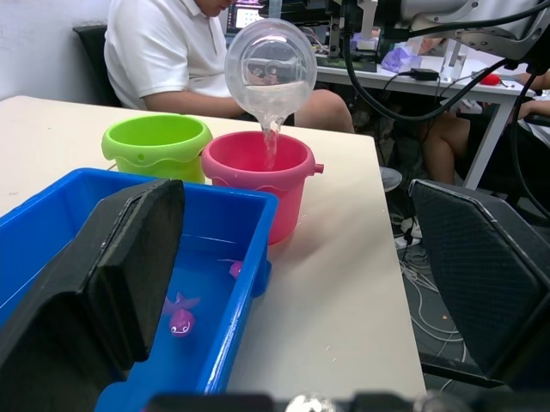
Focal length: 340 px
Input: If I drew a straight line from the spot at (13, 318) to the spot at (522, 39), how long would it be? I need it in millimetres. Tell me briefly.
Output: roughly 377mm
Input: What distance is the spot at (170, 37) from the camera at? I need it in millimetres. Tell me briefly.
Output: Looks like 814mm.
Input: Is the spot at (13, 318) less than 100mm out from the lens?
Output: Yes.
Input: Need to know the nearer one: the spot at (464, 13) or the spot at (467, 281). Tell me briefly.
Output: the spot at (467, 281)
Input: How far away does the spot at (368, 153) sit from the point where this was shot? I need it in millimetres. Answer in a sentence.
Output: The spot at (368, 153) sits about 556mm away.
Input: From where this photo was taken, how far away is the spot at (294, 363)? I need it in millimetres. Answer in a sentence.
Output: I'd estimate 239mm.
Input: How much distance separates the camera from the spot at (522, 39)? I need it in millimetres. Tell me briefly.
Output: Approximately 281mm.
